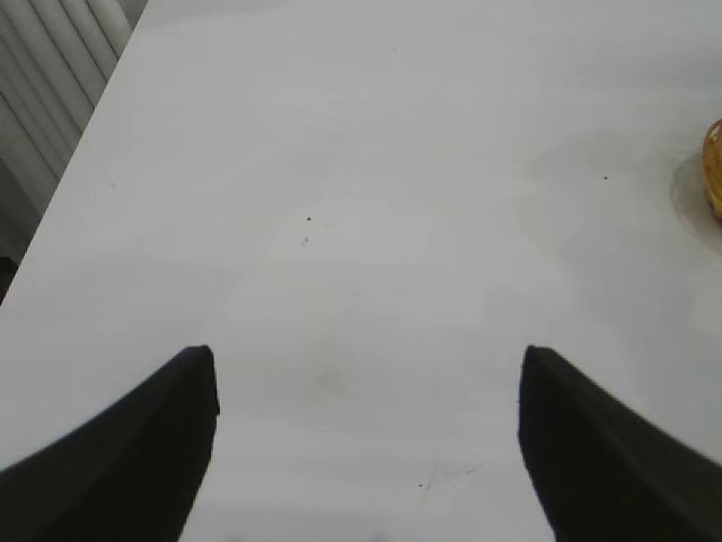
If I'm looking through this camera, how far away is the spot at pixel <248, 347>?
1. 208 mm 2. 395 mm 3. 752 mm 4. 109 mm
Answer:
2.
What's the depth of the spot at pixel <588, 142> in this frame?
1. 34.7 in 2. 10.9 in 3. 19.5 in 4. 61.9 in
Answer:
3.
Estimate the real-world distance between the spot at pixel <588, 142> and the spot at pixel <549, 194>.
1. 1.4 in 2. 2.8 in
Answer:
2.
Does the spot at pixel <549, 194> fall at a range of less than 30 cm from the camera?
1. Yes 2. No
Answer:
2.
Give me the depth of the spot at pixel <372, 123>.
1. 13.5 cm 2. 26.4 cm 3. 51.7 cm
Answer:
3.
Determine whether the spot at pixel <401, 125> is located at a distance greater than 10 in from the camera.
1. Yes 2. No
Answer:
1.
